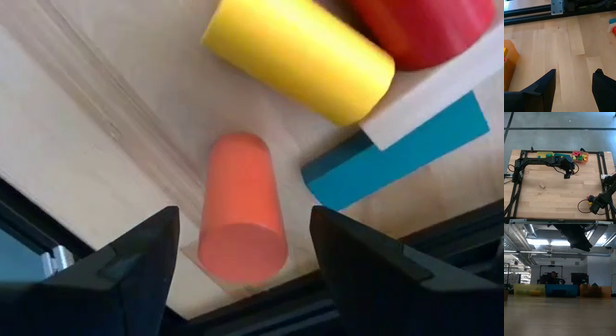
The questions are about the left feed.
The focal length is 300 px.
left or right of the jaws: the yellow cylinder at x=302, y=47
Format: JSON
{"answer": "right"}
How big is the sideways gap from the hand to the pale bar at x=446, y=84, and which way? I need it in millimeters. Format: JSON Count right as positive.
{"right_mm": 59}
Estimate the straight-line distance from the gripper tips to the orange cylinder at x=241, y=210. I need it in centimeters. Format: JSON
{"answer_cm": 1.6}
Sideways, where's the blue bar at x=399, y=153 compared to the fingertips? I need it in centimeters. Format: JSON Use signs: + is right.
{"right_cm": 6.2}
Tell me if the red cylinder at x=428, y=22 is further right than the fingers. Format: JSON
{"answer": true}
